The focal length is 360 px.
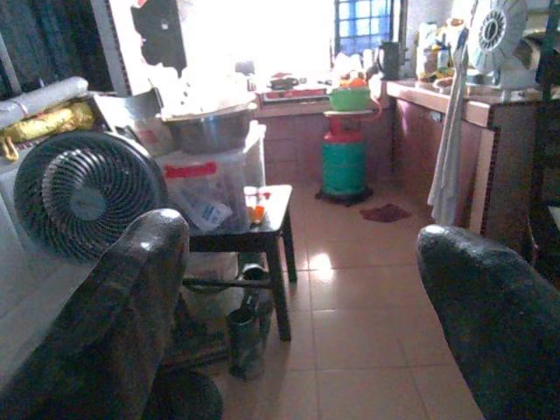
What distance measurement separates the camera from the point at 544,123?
1026 mm

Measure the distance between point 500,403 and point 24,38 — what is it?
1052 mm

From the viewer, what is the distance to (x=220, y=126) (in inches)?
36.35

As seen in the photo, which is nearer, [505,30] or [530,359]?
[530,359]

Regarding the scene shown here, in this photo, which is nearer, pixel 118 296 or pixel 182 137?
pixel 118 296

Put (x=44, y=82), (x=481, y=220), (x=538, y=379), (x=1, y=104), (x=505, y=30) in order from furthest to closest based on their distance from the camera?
1. (x=481, y=220)
2. (x=505, y=30)
3. (x=44, y=82)
4. (x=1, y=104)
5. (x=538, y=379)

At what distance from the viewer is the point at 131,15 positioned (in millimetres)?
1150

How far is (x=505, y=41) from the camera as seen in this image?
1.036 metres

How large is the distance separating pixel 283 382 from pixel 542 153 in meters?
1.017

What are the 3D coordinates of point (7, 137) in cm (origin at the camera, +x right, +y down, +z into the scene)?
(-51.8, -13.4, 66.6)

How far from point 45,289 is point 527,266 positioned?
2.830 ft

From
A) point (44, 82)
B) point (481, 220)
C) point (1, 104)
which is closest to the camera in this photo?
point (1, 104)

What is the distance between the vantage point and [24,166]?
1.937 ft

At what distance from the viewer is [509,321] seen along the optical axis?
0.213 feet

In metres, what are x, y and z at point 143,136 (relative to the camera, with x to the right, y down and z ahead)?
(-0.386, -0.202, 0.980)

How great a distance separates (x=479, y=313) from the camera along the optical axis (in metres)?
0.073

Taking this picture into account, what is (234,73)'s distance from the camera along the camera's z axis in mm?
1031

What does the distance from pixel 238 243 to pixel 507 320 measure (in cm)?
95.8

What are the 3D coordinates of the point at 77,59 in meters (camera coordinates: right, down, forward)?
(-0.601, -0.436, 1.036)

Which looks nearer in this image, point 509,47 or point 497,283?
point 497,283

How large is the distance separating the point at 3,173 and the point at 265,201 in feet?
2.343

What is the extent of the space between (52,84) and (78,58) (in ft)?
0.922

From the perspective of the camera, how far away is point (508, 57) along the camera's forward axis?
1051 mm
